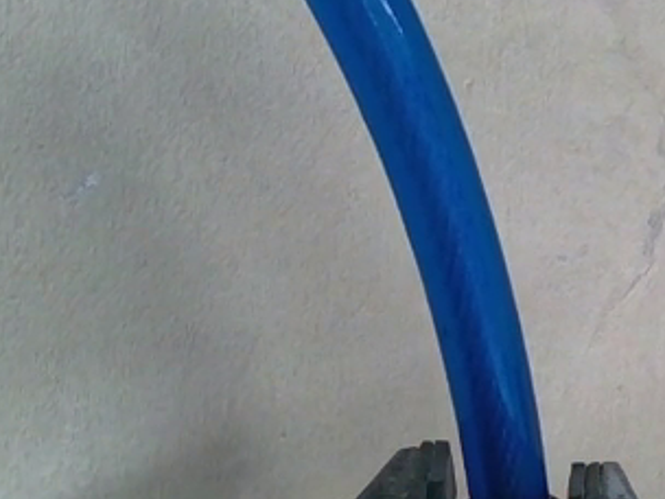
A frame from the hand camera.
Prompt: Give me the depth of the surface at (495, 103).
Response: approximately 22.6 cm

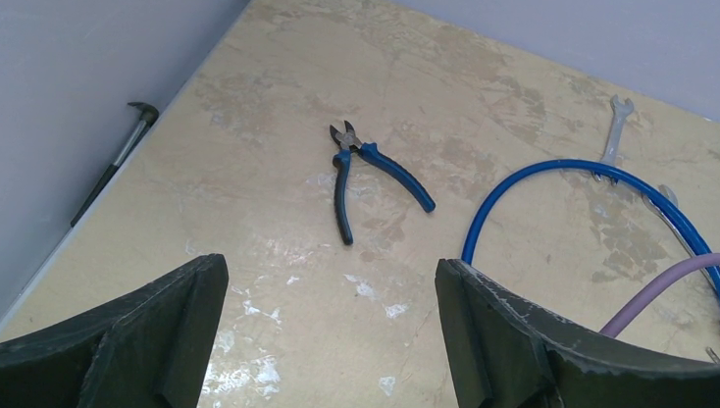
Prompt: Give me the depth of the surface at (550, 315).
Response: approximately 9.4 cm

